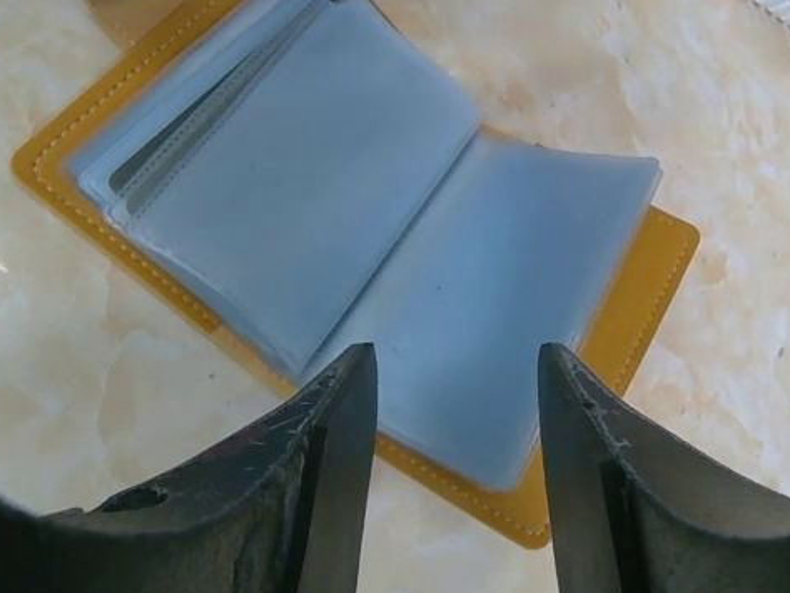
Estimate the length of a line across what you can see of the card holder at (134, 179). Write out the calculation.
True size ≈ 14.9 cm
Opposite edges: (122, 62), (627, 379)
Size in pixels = √((627 − 122)² + (379 − 62)²) = 596 px
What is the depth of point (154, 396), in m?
0.170
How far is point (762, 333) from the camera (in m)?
0.313
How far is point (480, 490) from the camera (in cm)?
17.4
